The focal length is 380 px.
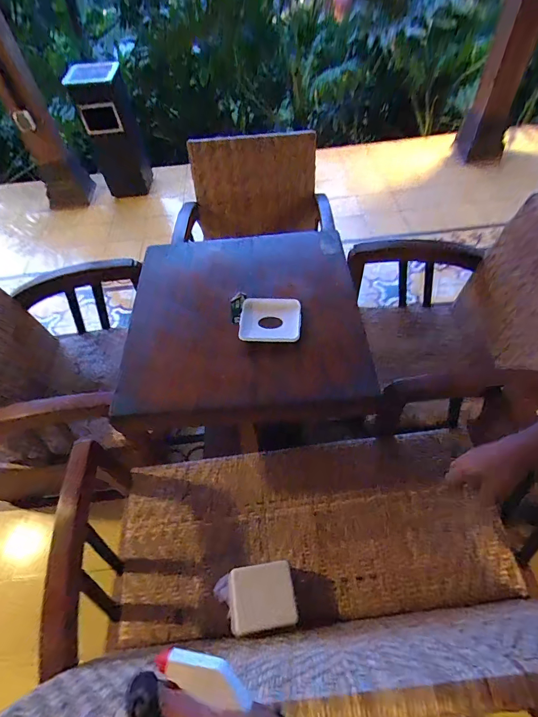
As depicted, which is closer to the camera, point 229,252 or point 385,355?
point 229,252

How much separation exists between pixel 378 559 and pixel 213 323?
637 mm

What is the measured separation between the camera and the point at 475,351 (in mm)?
1143

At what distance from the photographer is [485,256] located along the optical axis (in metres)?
1.140

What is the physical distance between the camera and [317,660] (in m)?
0.523

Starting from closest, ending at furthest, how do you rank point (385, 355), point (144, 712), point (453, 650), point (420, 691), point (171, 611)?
point (144, 712), point (420, 691), point (453, 650), point (171, 611), point (385, 355)

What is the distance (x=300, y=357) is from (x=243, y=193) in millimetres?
882

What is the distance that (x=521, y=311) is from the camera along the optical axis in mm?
1009

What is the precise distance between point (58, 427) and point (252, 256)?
68.0cm

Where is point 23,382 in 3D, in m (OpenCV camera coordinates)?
(-0.709, 0.070, 1.088)

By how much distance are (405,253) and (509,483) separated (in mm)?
748

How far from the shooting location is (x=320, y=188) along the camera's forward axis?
2531 mm

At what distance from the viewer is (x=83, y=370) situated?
1.197 meters

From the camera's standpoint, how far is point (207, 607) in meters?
0.808

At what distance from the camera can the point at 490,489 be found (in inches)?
23.38

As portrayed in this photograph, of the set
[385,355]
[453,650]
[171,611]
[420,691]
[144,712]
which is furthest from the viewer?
[385,355]

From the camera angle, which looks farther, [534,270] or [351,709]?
[534,270]

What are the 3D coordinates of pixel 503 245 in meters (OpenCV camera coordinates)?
(0.656, -0.317, 1.058)

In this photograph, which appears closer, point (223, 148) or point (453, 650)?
point (453, 650)

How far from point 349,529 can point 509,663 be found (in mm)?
454

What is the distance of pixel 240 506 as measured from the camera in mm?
908

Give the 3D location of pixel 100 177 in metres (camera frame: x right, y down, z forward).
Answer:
(-1.076, -1.158, 2.407)

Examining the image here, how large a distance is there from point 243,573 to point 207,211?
1.281 m
